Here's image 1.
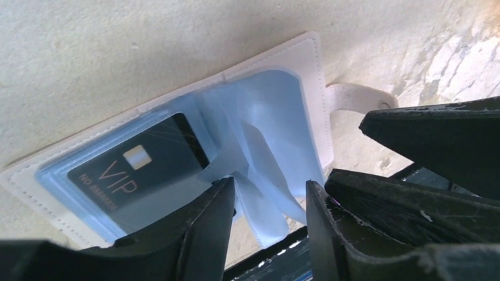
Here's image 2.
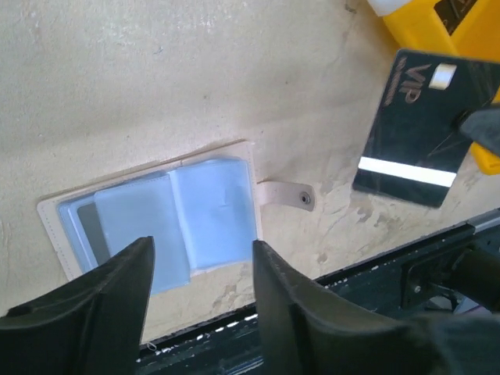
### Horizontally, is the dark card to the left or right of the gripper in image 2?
right

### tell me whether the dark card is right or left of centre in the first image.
left

